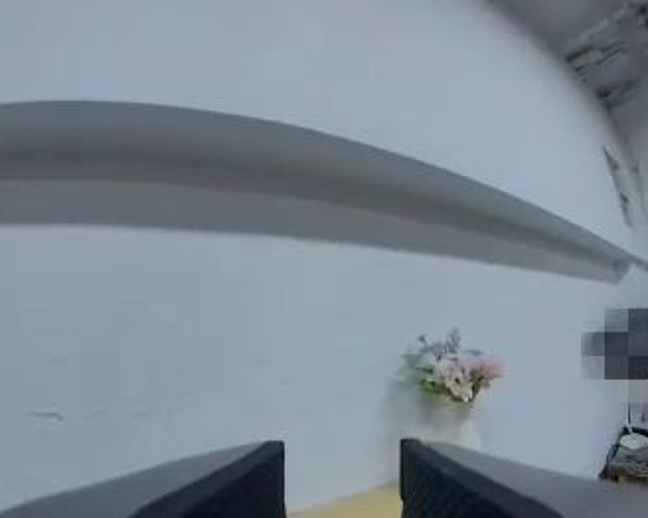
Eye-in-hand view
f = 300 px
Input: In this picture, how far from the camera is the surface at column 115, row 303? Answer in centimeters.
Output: 47.7 centimeters
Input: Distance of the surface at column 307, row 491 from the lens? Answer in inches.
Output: 19.7 inches
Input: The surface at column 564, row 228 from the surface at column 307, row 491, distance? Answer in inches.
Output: 50.1 inches
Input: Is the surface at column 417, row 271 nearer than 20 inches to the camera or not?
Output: no
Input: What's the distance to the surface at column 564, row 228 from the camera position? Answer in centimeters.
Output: 99.5 centimeters
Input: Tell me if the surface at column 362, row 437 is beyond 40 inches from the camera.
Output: no
